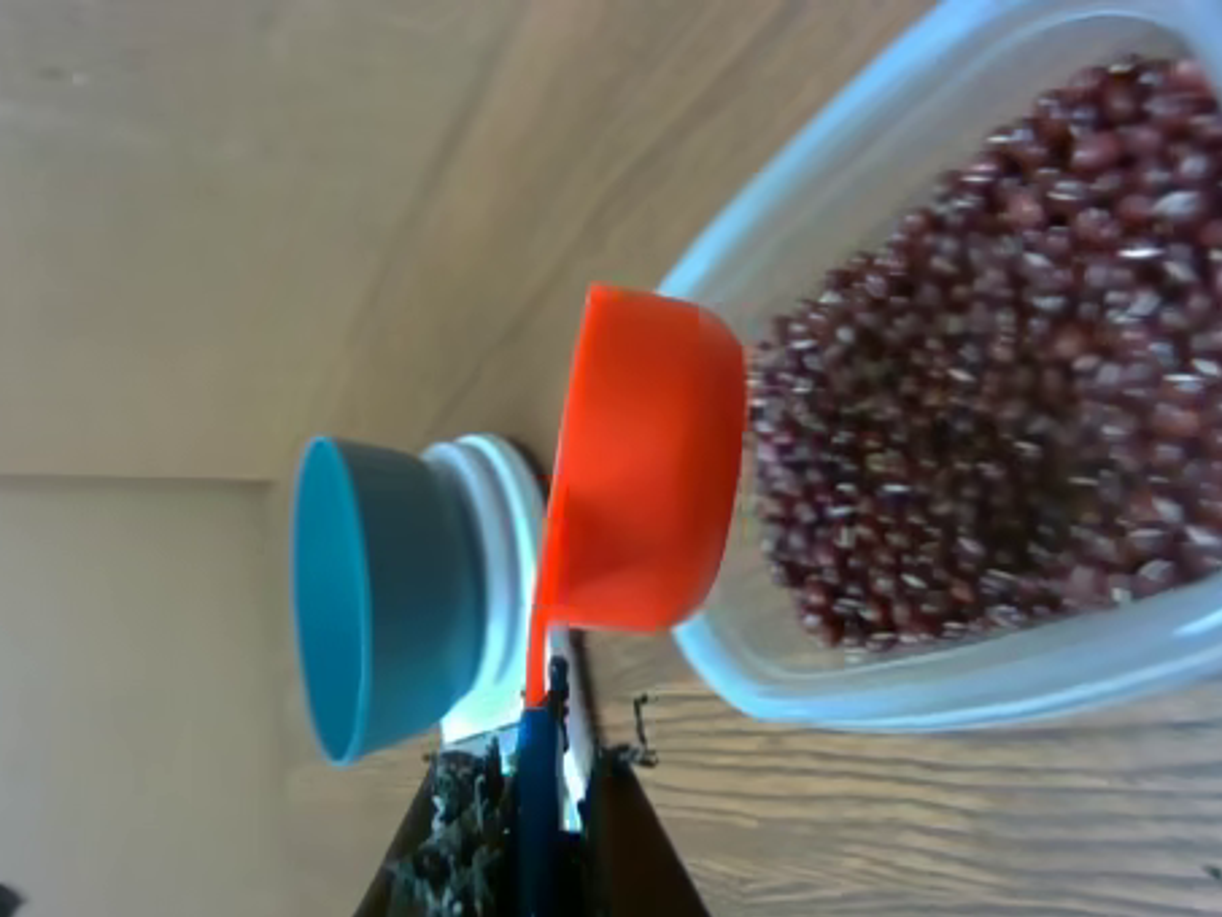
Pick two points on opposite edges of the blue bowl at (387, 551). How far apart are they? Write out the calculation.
True size ≈ 13.7 cm
Opposite edges: (374, 449), (401, 739)
Apparent size = √((401 - 374)² + (739 - 449)²) = 291 px
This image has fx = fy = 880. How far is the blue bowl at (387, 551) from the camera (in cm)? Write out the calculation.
Distance = focal length · true size / apparent size = 880 · 13.7 / 291 = 41.4 cm
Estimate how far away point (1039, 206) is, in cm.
16.2
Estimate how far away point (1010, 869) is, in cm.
22.3
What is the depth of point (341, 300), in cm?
75.9
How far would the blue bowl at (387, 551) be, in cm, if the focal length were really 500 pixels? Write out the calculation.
Distance = focal length · true size / apparent size = 500 · 13.7 / 291 = 23.5 cm
